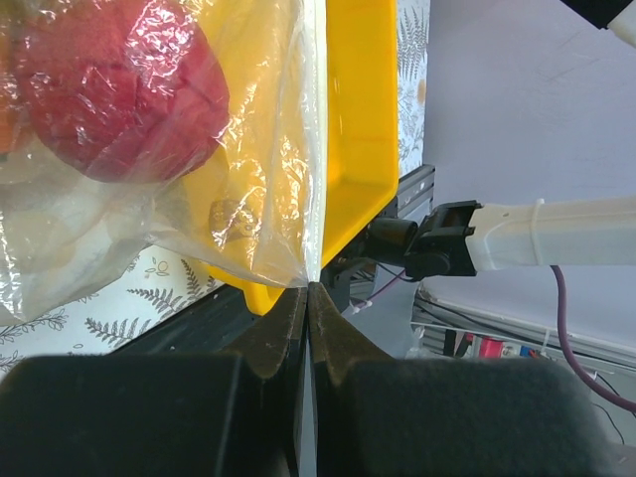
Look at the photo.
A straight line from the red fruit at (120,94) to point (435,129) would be 25.5 inches long.
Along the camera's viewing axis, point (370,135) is 16.1 inches out.
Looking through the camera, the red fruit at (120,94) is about 5.8 inches away.
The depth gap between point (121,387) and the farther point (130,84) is 4.5 inches.
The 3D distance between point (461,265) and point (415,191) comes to 10.7 inches.
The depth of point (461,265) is 17.1 inches.
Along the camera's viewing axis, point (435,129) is 27.7 inches out.
